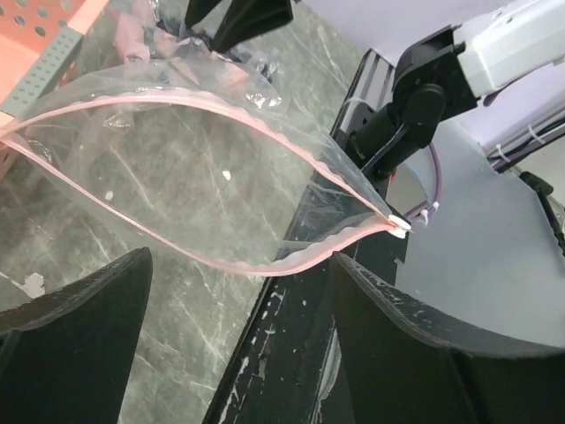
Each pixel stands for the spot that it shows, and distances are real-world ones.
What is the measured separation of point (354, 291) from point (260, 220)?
0.226m

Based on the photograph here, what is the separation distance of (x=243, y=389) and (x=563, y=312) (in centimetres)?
52.1

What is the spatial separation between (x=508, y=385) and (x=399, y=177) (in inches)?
18.29

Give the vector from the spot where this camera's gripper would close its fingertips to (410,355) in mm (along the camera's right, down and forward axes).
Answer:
(41, 9, -75)

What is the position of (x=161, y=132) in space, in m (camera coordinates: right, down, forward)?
(-0.105, -0.068, 0.322)

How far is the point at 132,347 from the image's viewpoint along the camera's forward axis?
12.4cm

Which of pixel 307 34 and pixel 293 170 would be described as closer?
pixel 293 170

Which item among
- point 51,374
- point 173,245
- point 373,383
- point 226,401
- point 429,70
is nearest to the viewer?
point 51,374

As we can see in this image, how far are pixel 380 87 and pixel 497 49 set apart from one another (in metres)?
0.288

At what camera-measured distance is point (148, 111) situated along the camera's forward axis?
12.80 inches

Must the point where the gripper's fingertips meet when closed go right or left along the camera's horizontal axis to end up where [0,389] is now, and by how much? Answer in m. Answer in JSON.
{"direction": "left", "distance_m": 0.030}

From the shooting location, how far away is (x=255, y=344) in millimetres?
272

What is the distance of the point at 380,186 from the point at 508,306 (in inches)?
8.82

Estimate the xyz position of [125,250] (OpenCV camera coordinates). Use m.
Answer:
(-0.107, 0.026, 0.253)

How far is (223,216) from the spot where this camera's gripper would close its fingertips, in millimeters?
170

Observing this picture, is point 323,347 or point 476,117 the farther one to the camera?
point 476,117

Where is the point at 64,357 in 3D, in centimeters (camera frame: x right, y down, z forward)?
(-4.7, 3.2, 7.9)

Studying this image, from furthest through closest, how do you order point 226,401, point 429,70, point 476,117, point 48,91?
point 476,117
point 429,70
point 226,401
point 48,91

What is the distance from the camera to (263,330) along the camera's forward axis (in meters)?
0.281

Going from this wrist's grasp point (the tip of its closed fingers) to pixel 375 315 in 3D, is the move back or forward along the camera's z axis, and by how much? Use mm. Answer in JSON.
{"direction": "back", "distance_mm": 54}

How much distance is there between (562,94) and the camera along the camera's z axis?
2.016 ft

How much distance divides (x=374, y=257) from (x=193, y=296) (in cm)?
19.7

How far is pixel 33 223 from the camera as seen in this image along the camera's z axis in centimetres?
22.8

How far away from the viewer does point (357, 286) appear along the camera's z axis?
0.110 meters

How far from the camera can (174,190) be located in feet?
0.984

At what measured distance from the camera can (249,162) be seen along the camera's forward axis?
0.364 m

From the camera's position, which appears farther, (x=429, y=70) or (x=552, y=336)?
(x=552, y=336)
